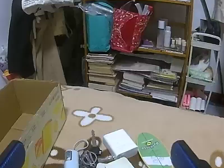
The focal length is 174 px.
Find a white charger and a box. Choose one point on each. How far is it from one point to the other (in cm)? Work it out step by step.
White charger: pixel (120, 144), depth ≈ 34.3 cm
Box: pixel (45, 135), depth ≈ 33.2 cm
Difference across the image ≈ 15.2 cm
Depth difference = 34.3 - 33.2 = 1.1 cm
Distance = sqrt(difference across the image^2 + depth difference^2) = sqrt(15.2^2 + 1.1^2) = 15.2 cm
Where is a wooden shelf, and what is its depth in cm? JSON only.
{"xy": [165, 52], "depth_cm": 99.1}
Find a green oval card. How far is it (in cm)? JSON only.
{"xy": [153, 158], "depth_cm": 30.9}
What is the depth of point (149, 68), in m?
1.120
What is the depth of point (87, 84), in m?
1.306
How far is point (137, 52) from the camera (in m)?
1.100
